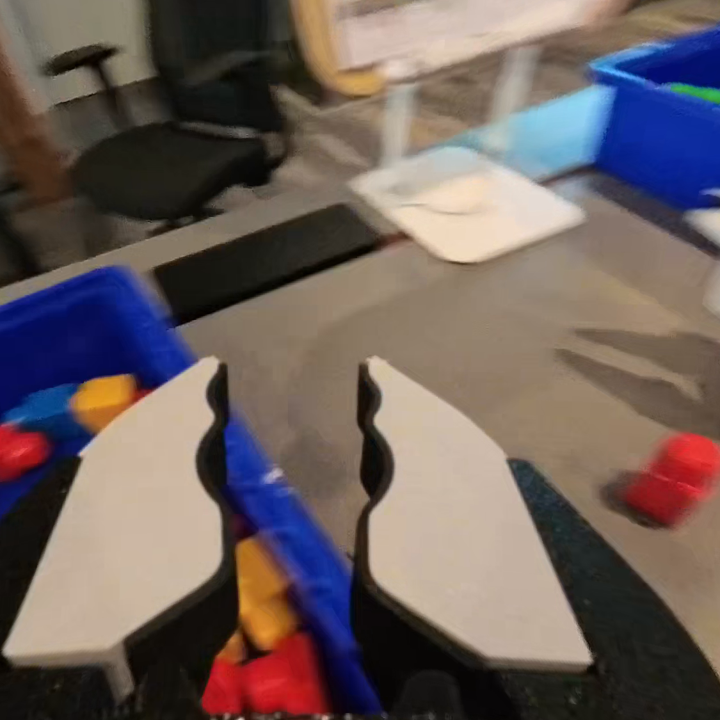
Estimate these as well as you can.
Query: For my depth test, please say which of the surface at (481, 278) and the surface at (9, 88) is the farther object.
Result: The surface at (9, 88) is the more distant one.
Query: Q: distance between the surface at (679, 606) and the surface at (481, 278), in millimetres?
Result: Roughly 318 mm in a straight line.
Query: Which of the surface at (173, 471) and the surface at (679, 606) is at the greater distance from the camera?
Result: Farther: the surface at (679, 606)
Query: Is the distance from the camera to the surface at (240, 138) greater than the distance to the surface at (493, 12)? (Y/N)
Result: Y
Query: Let me check the distance from the surface at (79, 250) to the surface at (240, 138). (Unit: millimetres)
Result: Roughly 953 mm in a straight line.
Query: Under 4700 mm from the camera, the surface at (79, 250)? (Y/N)
Result: Y
